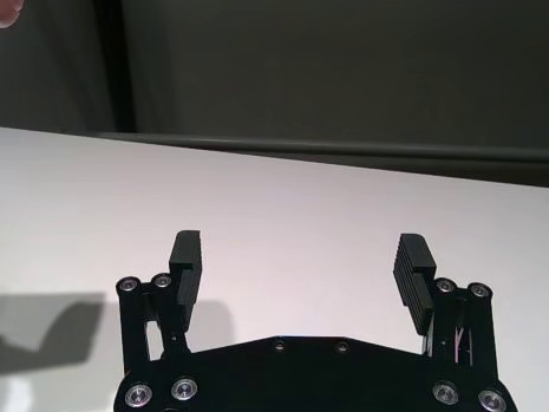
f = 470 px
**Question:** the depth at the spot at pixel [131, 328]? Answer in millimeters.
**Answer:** 132 mm

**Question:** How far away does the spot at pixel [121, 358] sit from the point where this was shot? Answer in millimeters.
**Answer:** 268 mm

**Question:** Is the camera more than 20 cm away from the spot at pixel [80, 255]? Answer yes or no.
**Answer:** yes

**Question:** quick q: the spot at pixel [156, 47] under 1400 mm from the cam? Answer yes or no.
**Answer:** yes

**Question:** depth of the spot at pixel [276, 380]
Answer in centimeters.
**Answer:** 10.9 cm

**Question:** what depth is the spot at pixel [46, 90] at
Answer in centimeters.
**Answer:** 75.9 cm

